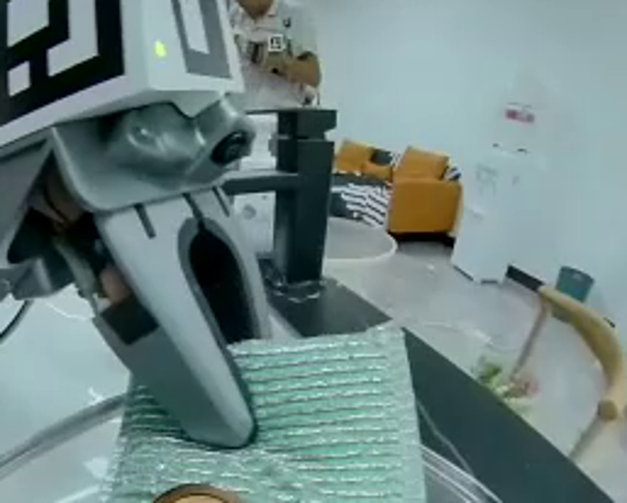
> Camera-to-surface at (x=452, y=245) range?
Approx. 3.2 metres
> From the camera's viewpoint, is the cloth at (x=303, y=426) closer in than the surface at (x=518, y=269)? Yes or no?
Yes
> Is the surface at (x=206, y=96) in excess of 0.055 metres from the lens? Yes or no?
Yes
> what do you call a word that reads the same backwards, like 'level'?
It's called a palindrome.
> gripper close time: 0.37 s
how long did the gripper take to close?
The gripper took 0.37 s to close.
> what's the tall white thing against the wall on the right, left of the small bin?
It looks like a white water dispenser.
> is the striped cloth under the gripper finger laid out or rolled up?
Laid out.
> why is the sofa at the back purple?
It's orange-brown, not purple.
